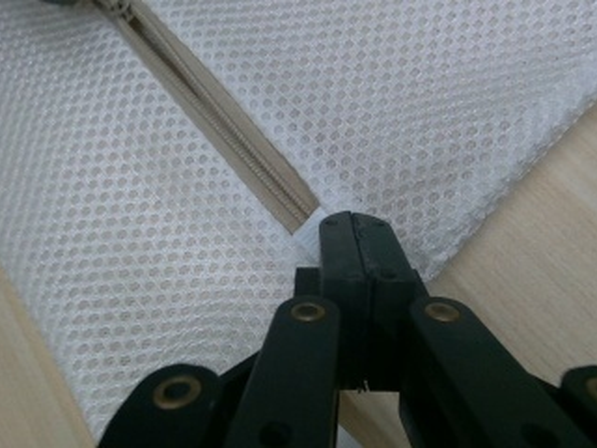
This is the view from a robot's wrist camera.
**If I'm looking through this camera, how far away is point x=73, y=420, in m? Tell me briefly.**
The camera is separated from point x=73, y=420 by 0.116m.

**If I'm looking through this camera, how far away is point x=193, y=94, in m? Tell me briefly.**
The camera is separated from point x=193, y=94 by 0.135m.

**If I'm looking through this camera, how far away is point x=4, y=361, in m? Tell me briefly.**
The camera is separated from point x=4, y=361 by 0.124m.

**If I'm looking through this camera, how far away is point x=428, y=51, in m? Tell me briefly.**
The camera is separated from point x=428, y=51 by 0.123m.

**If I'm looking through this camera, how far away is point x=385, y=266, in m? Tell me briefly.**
The camera is separated from point x=385, y=266 by 0.076m.

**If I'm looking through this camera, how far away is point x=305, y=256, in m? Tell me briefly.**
The camera is separated from point x=305, y=256 by 0.096m.

